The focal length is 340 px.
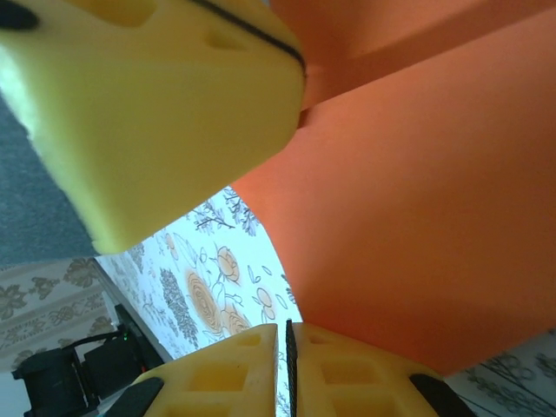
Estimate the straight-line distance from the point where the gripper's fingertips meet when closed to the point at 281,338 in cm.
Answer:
4.1

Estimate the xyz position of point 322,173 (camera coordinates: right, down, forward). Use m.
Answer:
(0.009, -0.007, 0.071)

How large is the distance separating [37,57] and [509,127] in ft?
0.187

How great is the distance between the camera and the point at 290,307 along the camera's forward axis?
0.119 m

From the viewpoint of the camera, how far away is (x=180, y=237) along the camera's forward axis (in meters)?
0.190

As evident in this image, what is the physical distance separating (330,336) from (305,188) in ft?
0.115

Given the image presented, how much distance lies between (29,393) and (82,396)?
0.050 metres

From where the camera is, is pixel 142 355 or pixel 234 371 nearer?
pixel 234 371

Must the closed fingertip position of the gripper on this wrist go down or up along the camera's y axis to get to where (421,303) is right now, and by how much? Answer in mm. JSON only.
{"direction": "up", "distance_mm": 17}

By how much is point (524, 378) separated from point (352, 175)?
0.048 m

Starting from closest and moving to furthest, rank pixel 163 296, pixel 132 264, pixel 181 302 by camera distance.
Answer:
pixel 181 302 → pixel 163 296 → pixel 132 264

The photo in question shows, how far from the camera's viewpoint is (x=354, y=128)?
63 mm

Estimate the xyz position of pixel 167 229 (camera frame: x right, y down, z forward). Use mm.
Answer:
(-69, 13, 206)

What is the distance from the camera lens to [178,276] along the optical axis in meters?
0.216

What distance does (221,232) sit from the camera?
5.67 inches

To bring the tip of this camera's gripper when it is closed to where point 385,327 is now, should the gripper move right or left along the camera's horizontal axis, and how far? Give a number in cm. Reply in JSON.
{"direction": "right", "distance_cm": 2.1}

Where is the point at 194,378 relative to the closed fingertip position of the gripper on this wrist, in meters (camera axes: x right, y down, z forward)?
(-0.018, -0.003, -0.028)

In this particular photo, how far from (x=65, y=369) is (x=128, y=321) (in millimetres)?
100

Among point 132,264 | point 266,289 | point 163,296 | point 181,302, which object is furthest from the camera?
point 132,264

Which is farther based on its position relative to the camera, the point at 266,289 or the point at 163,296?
the point at 163,296

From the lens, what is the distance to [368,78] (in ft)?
0.200

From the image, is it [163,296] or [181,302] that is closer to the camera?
[181,302]

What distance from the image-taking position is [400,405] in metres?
0.056

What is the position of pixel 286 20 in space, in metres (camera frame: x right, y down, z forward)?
(0.001, -0.041, 0.073)

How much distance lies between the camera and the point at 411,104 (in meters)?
0.056

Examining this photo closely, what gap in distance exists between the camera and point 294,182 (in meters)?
0.078

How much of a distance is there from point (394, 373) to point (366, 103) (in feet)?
0.165
